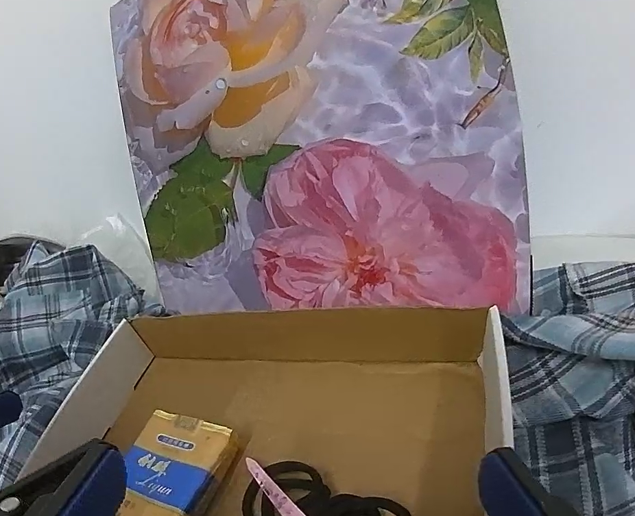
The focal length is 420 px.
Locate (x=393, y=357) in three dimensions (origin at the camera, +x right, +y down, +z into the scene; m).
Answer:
(0.042, 0.054, 0.225)

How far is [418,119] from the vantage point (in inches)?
9.00

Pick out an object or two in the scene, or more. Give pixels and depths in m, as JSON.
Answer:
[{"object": "gold-and-blue cigarette pack", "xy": [174, 490], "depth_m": 0.170}, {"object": "pink hair clip", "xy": [294, 514], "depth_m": 0.150}, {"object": "cardboard box", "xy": [496, 391], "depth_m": 0.158}]

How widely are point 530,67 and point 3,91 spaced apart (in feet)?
1.926

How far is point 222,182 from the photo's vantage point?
297mm

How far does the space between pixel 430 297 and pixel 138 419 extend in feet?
0.663

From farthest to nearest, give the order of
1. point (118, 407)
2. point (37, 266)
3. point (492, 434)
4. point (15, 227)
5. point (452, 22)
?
1. point (15, 227)
2. point (37, 266)
3. point (118, 407)
4. point (452, 22)
5. point (492, 434)

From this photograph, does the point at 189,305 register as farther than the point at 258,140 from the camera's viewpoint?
Yes

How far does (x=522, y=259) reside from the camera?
0.730 feet

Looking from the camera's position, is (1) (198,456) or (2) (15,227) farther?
(2) (15,227)

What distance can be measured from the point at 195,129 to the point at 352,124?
121 millimetres

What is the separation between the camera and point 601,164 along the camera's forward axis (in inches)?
10.90

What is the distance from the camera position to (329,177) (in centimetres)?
26.2

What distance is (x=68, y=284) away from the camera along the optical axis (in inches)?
14.59

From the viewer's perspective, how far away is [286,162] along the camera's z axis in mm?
271

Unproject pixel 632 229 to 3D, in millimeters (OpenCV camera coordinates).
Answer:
(270, -37, 289)

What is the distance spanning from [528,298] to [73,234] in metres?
0.531

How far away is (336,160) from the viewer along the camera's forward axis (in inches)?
10.11
